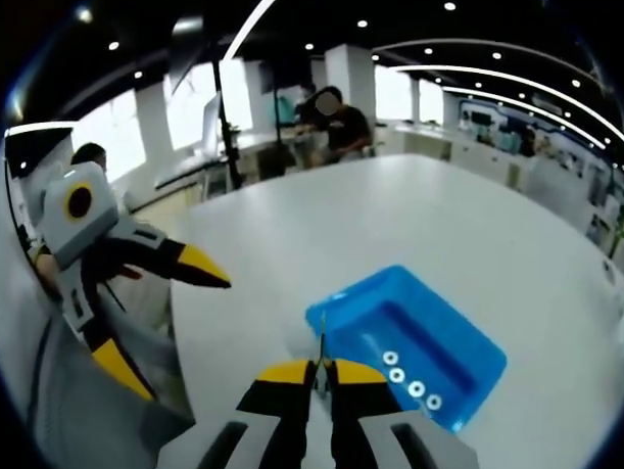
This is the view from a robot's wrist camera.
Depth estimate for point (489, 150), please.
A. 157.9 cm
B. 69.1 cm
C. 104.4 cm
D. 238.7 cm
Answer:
A
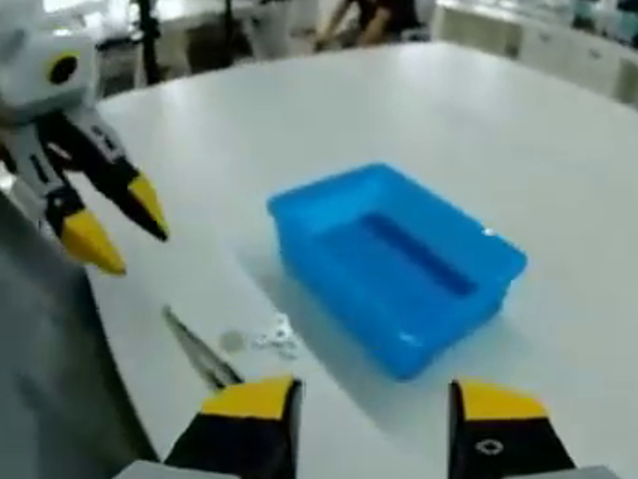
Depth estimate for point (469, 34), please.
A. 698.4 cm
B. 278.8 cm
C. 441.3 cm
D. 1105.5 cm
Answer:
B
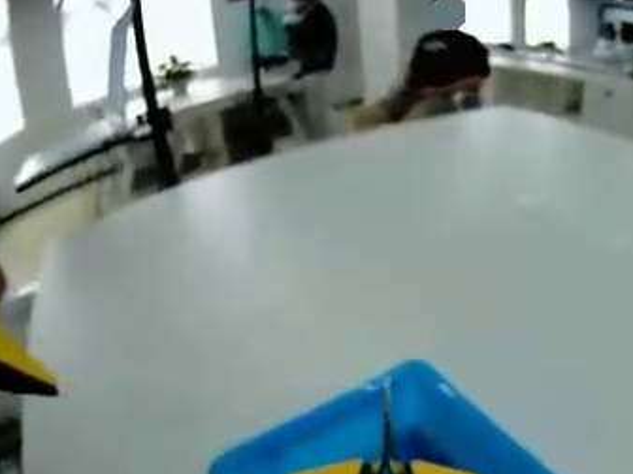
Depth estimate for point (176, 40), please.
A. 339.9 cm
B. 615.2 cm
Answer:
A
